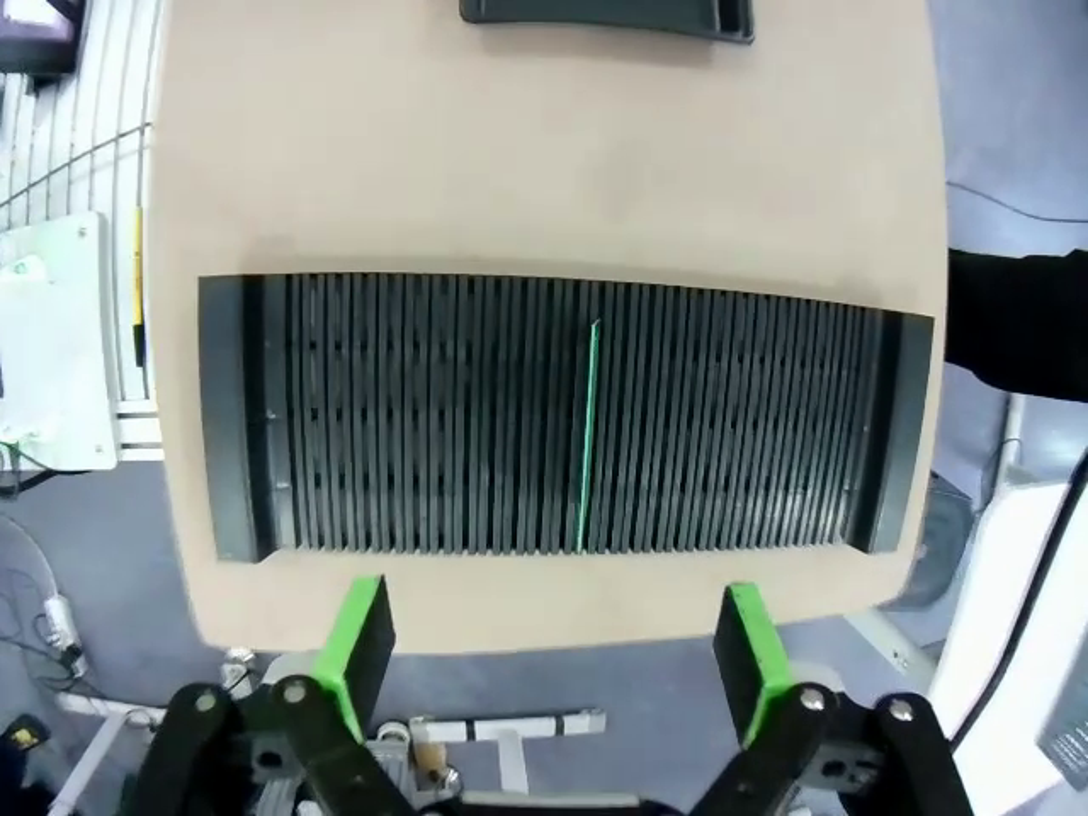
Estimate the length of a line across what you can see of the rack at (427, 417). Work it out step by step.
True size ≈ 17.5 cm
Edges: (563, 279), (567, 552)
Size in the image = √((567 - 563)² + (552 - 279)²) = 273 px
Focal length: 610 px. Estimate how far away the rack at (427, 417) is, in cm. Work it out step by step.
Distance = focal length × true size / size in the image = 610 × 17.5 / 273 = 39.1 cm
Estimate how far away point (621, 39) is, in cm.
34.6
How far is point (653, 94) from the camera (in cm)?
35.8
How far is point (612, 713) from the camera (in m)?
1.511
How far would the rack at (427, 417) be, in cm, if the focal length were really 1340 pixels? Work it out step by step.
Distance = focal length × true size / size in the image = 1340 × 17.5 / 273 = 85.9 cm
